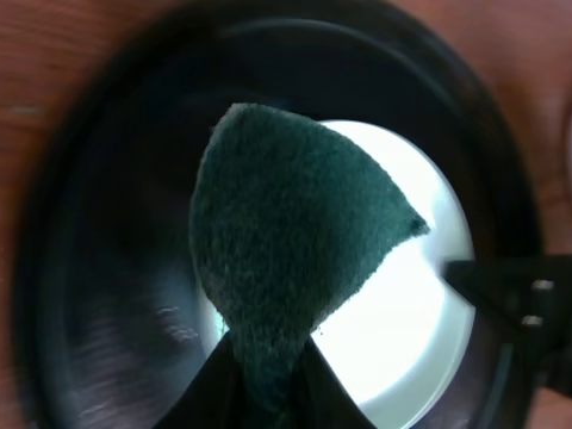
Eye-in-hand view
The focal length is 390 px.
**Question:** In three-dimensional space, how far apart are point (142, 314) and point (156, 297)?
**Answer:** 1.0 centimetres.

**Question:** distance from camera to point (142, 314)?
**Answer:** 18.3 centimetres.

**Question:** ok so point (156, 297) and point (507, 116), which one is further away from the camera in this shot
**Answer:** Point (507, 116).

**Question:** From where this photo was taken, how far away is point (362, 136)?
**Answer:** 25.8 centimetres.

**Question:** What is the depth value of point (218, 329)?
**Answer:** 20.2 centimetres.

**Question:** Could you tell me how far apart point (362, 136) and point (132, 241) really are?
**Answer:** 15.8 centimetres.

